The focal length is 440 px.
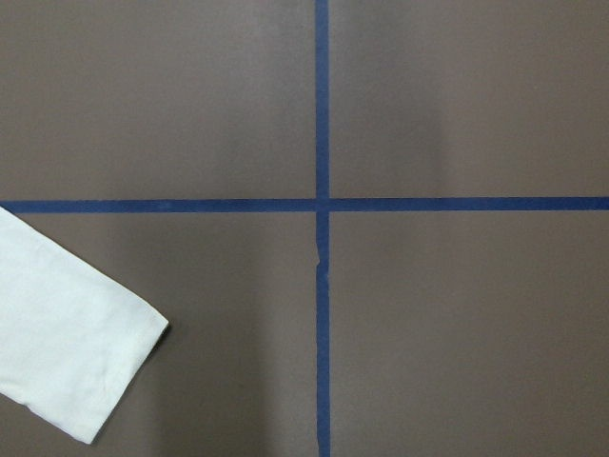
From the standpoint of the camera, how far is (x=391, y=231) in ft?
1.09

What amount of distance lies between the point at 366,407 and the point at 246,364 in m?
0.10

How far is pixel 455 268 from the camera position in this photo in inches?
13.10

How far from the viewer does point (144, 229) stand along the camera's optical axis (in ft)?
1.11

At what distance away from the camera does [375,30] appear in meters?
0.33

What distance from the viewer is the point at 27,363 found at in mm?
341

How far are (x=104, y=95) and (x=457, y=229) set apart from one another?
28.8cm

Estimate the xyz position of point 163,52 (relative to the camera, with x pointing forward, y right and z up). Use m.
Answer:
(0.337, -0.109, 0.133)

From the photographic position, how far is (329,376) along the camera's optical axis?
33.6 cm

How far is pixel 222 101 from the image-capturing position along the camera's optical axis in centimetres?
33.6

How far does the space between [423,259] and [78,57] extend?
1.007ft

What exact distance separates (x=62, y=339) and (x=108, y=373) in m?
0.04

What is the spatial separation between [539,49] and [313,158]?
7.38 inches

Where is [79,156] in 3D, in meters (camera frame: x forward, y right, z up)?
(0.339, -0.174, 0.054)

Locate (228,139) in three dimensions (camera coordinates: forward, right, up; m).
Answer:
(0.336, -0.059, 0.067)

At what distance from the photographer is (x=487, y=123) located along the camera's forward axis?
330 mm

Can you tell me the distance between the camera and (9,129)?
0.34 m

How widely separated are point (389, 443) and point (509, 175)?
0.729 ft
